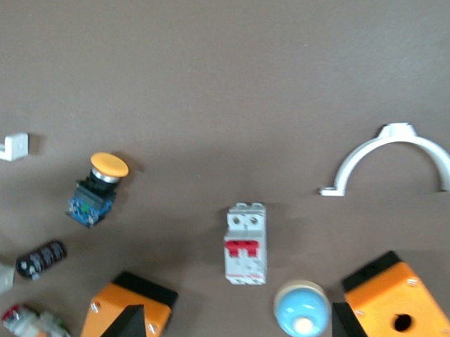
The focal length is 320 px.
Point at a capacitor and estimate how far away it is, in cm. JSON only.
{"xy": [37, 261], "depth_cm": 35.5}
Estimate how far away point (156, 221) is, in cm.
37.1
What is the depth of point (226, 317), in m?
0.396
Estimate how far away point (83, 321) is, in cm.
41.4
